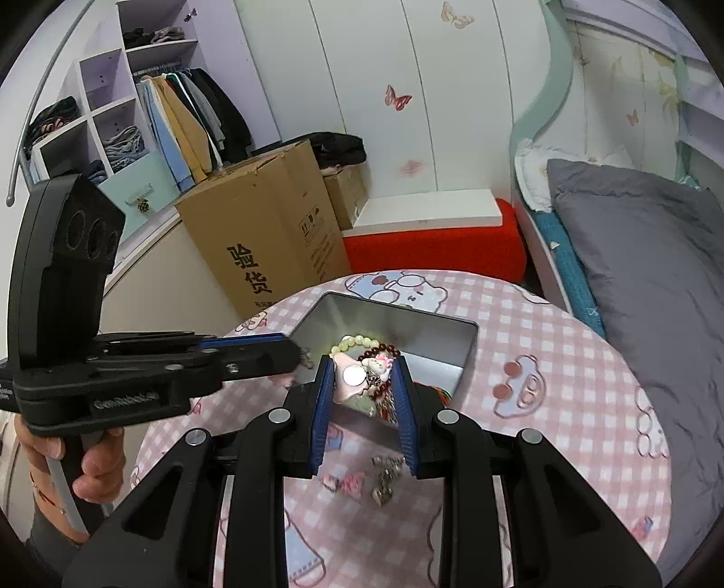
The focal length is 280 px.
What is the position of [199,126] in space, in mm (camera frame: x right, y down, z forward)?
(-669, -702, 867)

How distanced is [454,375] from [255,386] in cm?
20.4

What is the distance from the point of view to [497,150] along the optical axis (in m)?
1.056

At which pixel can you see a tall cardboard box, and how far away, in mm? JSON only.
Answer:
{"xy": [271, 235], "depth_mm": 800}

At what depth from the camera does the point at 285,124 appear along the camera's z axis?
3.894 feet

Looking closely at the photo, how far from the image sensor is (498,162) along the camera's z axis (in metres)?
1.092

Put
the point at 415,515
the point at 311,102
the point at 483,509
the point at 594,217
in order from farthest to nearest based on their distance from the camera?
the point at 311,102 > the point at 594,217 > the point at 415,515 > the point at 483,509

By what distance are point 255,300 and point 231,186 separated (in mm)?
481

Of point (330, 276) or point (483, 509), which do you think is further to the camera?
point (330, 276)

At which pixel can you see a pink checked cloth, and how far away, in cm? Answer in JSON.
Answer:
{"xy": [565, 362], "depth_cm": 20.5}

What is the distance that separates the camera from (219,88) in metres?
0.934

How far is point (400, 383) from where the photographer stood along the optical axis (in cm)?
10.1

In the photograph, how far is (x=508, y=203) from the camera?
1.169 meters

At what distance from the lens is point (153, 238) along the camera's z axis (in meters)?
0.766

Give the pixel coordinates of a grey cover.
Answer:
(634,253)

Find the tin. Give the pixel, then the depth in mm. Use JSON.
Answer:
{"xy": [407, 316], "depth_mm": 225}

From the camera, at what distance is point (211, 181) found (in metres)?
0.824

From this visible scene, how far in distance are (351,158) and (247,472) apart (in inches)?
47.29

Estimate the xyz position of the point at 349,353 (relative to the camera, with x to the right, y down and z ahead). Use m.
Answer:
(-0.012, 0.059, 0.281)

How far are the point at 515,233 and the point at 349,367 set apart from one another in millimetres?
1096

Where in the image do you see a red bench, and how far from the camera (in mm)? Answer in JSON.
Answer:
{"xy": [434, 244], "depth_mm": 1079}

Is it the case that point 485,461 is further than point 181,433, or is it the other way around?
point 181,433

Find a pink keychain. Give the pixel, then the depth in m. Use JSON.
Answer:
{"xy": [357, 377], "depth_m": 0.114}
